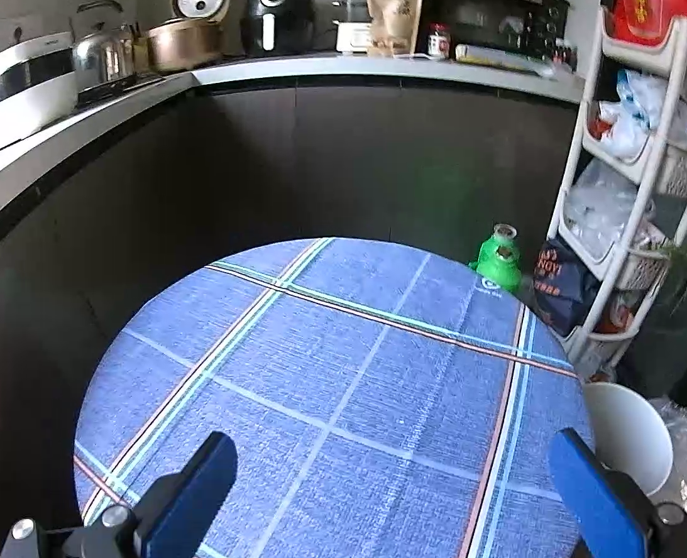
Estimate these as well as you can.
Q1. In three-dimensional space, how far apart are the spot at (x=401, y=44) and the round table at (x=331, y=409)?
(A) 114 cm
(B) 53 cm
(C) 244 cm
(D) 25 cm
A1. (A) 114 cm

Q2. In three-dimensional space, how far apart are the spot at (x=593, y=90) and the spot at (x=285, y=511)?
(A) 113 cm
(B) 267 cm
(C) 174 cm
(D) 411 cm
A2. (A) 113 cm

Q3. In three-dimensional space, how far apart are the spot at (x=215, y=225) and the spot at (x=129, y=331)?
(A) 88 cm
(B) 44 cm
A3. (A) 88 cm

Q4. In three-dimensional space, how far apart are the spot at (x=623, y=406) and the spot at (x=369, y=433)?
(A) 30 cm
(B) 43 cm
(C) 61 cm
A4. (B) 43 cm

